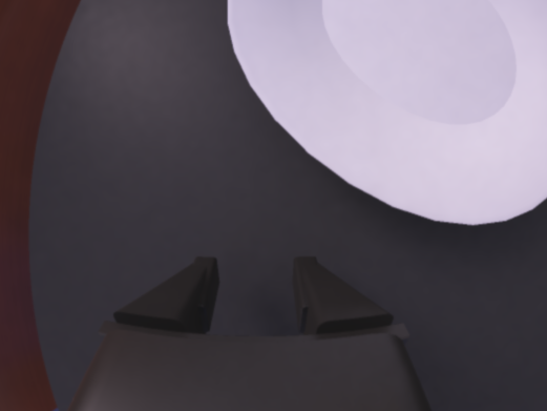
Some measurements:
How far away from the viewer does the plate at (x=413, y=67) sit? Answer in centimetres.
10.8 centimetres.
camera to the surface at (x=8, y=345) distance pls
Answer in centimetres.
25.8 centimetres.
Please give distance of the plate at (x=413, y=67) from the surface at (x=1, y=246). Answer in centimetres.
54.1 centimetres.
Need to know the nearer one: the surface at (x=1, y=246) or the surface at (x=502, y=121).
The surface at (x=502, y=121).
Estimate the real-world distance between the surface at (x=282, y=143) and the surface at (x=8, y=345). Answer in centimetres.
55.4 centimetres.
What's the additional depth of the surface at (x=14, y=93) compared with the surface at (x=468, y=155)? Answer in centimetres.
15.0 centimetres.
